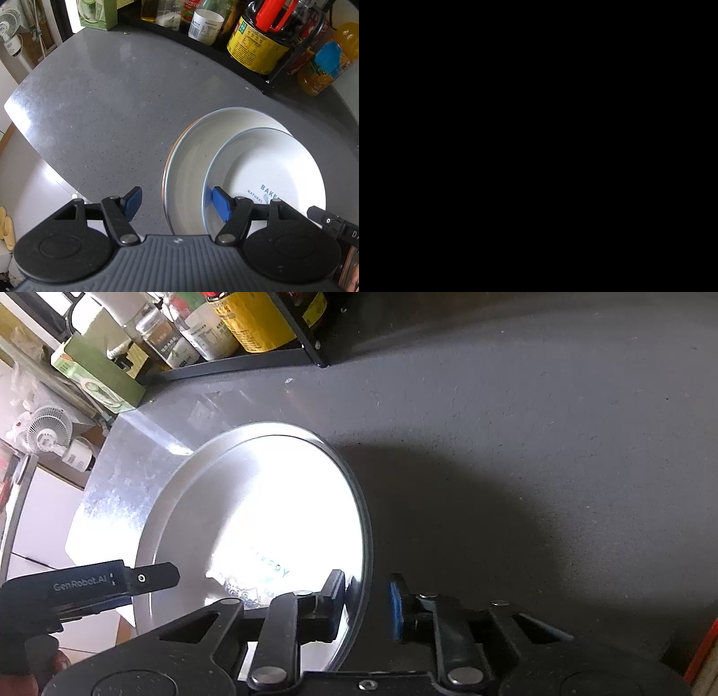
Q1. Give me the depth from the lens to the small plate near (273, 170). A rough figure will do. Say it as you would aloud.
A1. seventeen centimetres

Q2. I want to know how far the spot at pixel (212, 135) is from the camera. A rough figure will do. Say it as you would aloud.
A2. seventeen centimetres

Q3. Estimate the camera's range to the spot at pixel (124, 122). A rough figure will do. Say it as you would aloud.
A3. twenty centimetres

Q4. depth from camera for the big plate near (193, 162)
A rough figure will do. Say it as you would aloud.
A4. sixteen centimetres

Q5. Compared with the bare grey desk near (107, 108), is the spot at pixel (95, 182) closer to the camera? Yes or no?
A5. yes

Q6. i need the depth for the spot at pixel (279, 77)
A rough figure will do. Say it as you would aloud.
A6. twenty-two centimetres

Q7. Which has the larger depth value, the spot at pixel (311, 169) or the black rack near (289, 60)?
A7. the black rack near (289, 60)

